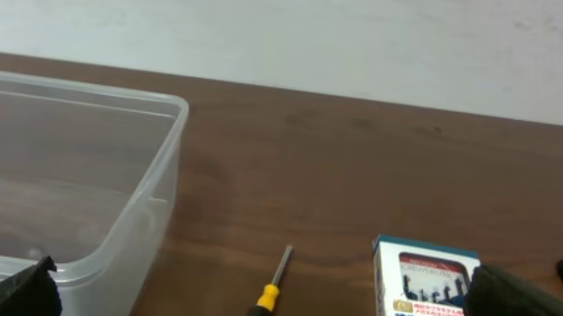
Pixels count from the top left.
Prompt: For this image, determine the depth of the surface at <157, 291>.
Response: 29.9cm

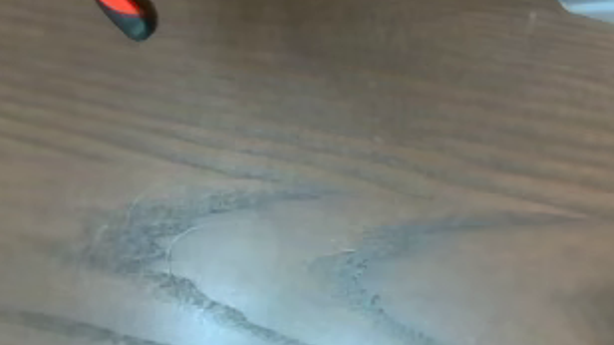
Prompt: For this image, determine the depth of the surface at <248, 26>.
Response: 26.0cm

